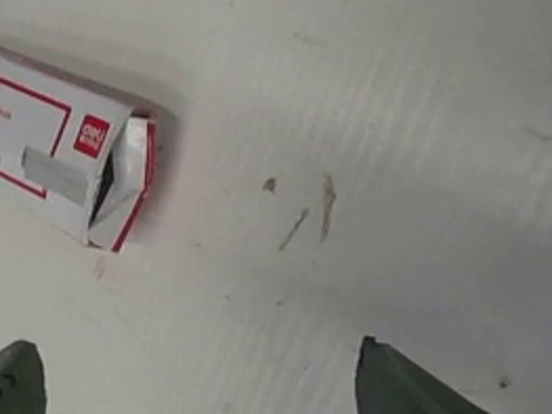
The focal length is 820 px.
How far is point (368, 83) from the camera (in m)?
0.19
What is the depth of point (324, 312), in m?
0.20
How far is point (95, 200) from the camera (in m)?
0.22
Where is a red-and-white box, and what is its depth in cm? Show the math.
Position in the image: (45, 137)
Edge pixels: (22, 203), (77, 80)
Size in pixels = sqrt((77 - 22)**2 + (203 - 80)**2) = 135 px
Real size ~ 3.7 cm
Depth = focal length * real size / size in pixels = 820 * 3.7 / 135 = 22.5 cm
